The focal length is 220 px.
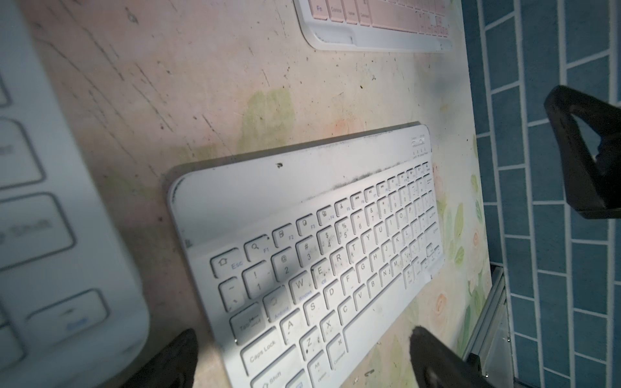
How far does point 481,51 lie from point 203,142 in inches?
18.74

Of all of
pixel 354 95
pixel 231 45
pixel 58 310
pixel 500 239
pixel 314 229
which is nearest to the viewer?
pixel 58 310

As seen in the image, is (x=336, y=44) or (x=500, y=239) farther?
(x=500, y=239)

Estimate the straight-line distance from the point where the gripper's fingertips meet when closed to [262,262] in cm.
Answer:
3.7

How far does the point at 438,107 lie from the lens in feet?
0.82

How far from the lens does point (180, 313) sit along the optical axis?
91 millimetres

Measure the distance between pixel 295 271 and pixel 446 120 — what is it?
0.26m

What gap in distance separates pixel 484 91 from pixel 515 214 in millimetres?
216

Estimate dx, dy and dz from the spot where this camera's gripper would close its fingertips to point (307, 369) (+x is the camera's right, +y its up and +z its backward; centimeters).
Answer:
(0.2, -4.3, -3.8)

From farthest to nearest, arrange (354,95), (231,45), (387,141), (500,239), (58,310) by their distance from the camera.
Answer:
(500,239)
(387,141)
(354,95)
(231,45)
(58,310)

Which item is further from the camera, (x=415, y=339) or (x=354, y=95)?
(x=354, y=95)

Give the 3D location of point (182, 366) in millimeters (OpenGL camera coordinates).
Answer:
(-44, -55, -79)

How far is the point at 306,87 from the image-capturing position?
13.1 centimetres

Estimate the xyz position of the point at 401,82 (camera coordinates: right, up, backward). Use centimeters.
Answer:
(8.9, 10.6, -20.0)

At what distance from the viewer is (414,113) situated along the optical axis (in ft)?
0.71

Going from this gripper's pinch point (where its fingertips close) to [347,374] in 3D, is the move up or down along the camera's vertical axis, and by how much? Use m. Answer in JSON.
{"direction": "down", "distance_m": 0.062}

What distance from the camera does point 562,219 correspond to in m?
0.36

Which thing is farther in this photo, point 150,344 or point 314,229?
point 314,229

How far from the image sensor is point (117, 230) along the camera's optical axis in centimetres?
7.9

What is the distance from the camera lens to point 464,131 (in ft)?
1.01

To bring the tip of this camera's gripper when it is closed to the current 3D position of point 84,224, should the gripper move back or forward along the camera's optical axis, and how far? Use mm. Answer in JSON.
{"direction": "back", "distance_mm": 22}

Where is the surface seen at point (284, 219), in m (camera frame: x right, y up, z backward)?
(-0.011, -0.007, -0.122)

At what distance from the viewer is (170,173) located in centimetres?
8.9

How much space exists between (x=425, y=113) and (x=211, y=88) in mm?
221

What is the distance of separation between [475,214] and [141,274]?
42.3 centimetres

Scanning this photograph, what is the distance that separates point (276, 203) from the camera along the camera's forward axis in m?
0.12

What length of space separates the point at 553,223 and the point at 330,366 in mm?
468
